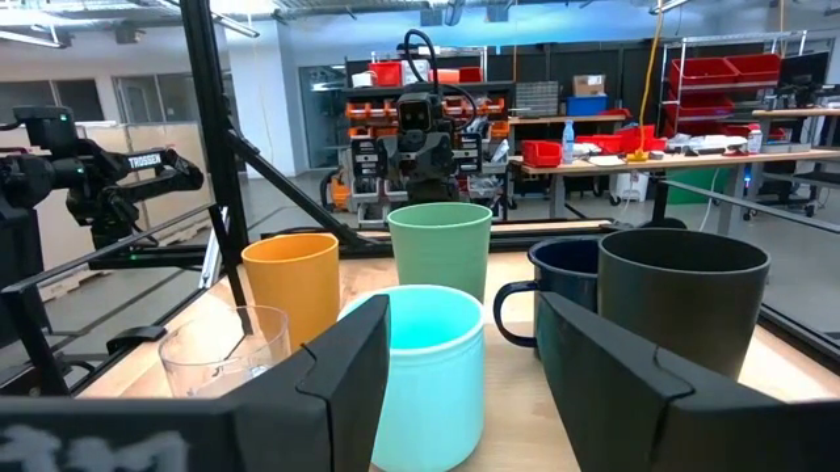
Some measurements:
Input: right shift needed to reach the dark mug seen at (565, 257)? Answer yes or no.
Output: Yes.
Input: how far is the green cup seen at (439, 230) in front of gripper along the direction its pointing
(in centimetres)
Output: Approx. 19.6 centimetres.
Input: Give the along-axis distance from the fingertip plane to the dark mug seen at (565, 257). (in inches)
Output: Approx. 10.0 inches.
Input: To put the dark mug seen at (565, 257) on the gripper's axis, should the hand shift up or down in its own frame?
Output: Down.
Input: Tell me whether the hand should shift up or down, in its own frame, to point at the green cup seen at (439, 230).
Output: Down.
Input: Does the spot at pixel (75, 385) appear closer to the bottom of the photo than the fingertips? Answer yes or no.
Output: Yes.
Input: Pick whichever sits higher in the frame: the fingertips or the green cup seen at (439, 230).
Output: The green cup seen at (439, 230).
